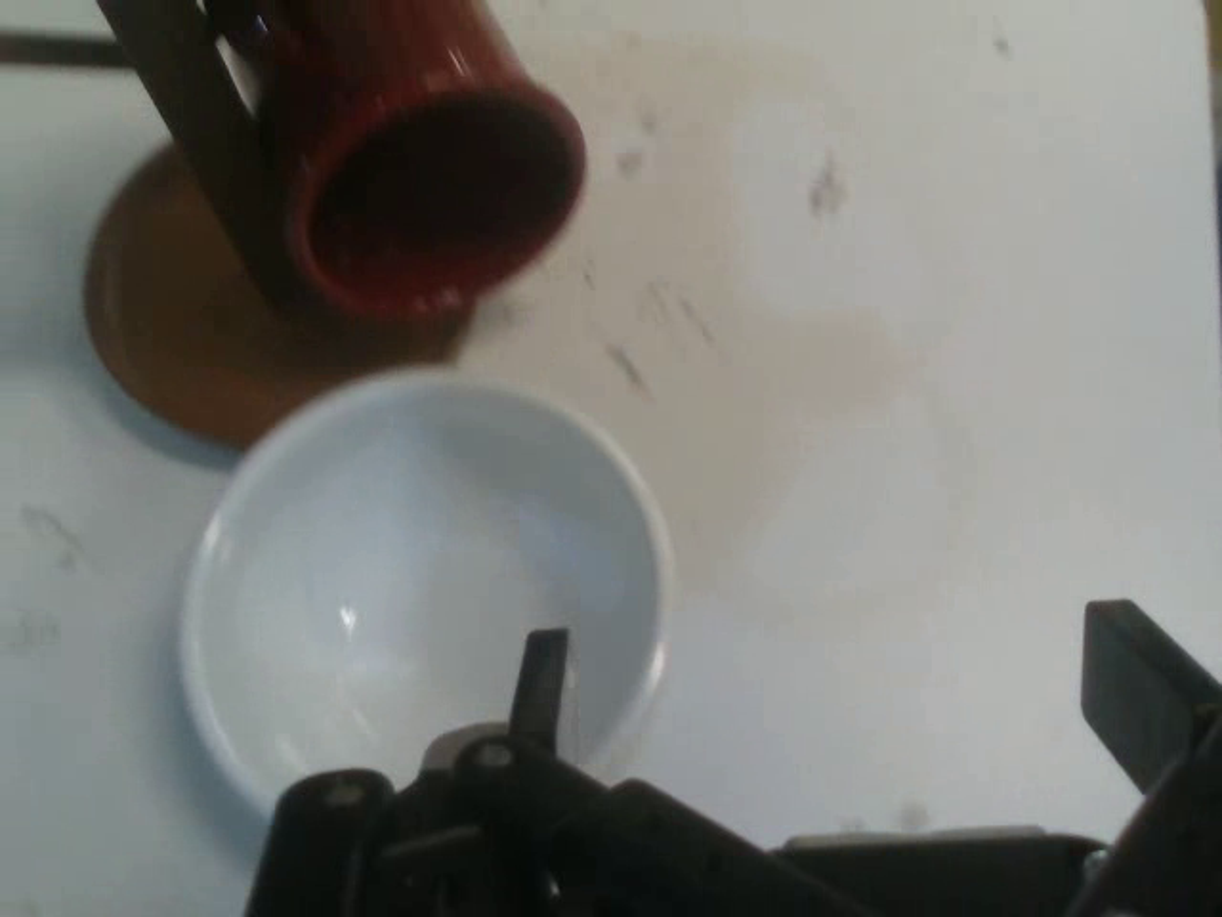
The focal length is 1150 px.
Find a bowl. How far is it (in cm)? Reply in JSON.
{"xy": [403, 575], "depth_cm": 39.7}
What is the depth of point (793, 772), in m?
0.39
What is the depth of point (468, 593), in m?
0.40
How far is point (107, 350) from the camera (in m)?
0.43
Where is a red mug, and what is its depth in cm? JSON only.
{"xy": [430, 161], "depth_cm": 42.1}
